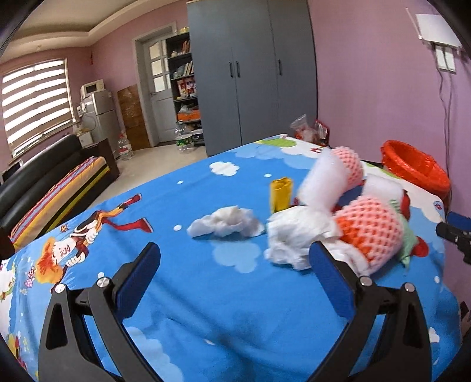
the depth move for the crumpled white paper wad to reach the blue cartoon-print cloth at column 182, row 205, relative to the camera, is farther
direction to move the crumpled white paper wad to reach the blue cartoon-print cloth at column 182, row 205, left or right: left
